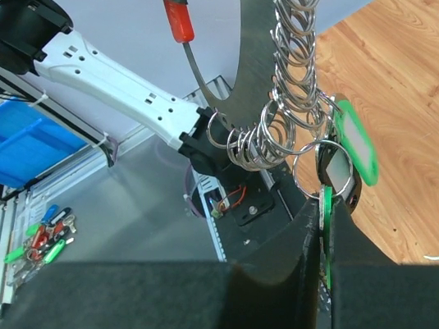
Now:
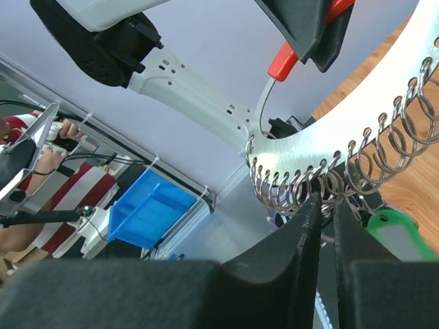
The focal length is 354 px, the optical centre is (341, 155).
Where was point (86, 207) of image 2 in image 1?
out of view
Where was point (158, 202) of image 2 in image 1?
[35, 138]
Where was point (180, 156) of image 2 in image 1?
[77, 97]
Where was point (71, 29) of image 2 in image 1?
moved
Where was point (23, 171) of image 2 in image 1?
out of view
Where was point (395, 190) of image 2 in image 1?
hidden
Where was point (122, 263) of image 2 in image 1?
on the gripper
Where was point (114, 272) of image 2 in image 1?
on the gripper
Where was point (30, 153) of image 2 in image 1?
out of view
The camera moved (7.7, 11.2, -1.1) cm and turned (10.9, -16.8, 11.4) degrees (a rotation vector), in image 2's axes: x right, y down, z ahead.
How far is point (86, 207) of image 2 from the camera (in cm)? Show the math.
In image 1: out of view, so can't triangulate
Depth ~ 127.0 cm
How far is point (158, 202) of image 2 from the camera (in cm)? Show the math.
In image 1: (35, 138)
Lens distortion: too large to triangulate
Depth ~ 91.8 cm
